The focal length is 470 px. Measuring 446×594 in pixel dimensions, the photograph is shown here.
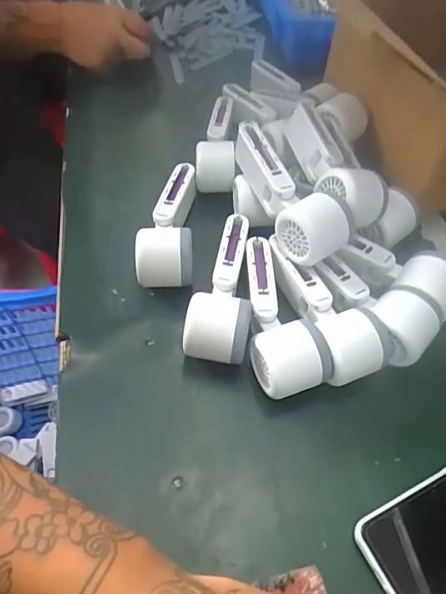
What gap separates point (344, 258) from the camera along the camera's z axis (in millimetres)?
468

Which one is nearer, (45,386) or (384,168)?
(384,168)

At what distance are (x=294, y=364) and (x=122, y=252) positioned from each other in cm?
21.6

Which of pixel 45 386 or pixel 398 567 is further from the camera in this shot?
pixel 45 386

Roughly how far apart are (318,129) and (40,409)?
95.2cm

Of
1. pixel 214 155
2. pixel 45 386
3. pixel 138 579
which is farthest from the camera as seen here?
pixel 45 386

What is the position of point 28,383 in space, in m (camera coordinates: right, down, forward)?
(-0.463, 0.205, 1.131)

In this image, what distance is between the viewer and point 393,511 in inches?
13.84

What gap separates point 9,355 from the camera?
103.9cm

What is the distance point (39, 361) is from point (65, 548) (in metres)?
0.893

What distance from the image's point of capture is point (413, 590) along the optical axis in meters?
0.325

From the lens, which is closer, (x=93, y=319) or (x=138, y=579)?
(x=138, y=579)

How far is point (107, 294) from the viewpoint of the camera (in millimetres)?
482

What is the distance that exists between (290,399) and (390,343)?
0.101 meters

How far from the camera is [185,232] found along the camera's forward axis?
45.9 centimetres

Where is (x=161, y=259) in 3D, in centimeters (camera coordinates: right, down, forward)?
(-5.9, -3.6, 45.5)

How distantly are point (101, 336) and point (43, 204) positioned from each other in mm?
409

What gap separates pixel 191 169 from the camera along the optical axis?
1.767ft

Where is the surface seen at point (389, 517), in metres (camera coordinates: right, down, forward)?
(0.123, 0.163, 0.349)

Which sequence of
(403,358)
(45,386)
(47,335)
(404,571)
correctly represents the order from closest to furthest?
(404,571)
(403,358)
(47,335)
(45,386)

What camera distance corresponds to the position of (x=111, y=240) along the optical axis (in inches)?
19.84

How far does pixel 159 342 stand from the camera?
1.455ft

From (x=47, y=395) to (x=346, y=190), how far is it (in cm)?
93.8
